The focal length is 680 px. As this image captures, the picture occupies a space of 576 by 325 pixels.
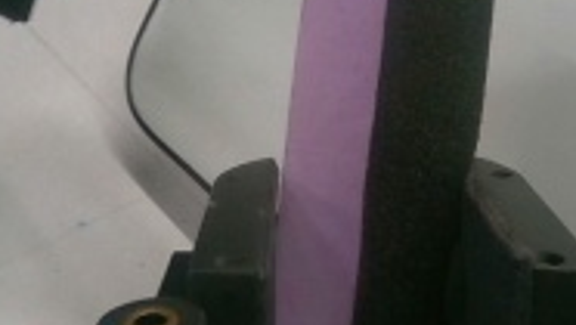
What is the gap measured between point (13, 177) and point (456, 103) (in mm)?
243

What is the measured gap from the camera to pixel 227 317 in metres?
0.074

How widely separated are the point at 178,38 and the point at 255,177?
0.578 ft

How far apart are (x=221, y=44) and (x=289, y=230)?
166mm

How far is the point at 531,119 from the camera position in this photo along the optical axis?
0.168 meters

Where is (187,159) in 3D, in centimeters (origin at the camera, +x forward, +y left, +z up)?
(25.2, 3.7, 0.1)

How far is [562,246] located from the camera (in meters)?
0.077

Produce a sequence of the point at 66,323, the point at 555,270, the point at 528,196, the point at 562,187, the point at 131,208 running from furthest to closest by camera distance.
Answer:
the point at 131,208 → the point at 66,323 → the point at 562,187 → the point at 528,196 → the point at 555,270

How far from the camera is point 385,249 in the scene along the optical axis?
0.095m

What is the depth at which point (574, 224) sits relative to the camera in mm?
156

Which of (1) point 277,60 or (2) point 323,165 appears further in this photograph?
(1) point 277,60

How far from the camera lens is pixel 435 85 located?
0.094 m

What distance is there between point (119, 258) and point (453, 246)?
18.1 centimetres

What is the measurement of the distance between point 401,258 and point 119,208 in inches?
7.77

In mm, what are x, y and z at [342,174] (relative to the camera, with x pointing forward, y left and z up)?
(95, -8, -2)

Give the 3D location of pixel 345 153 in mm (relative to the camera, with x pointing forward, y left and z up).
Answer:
(95, -8, 1)

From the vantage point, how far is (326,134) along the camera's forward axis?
95 millimetres

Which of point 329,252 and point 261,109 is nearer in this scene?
point 329,252

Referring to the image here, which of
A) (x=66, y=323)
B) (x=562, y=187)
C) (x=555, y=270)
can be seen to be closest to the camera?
(x=555, y=270)

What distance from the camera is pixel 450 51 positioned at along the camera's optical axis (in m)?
0.094

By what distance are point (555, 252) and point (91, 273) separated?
7.96 inches

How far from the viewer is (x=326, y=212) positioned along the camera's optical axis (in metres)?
0.096

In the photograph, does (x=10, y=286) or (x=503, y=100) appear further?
(x=10, y=286)
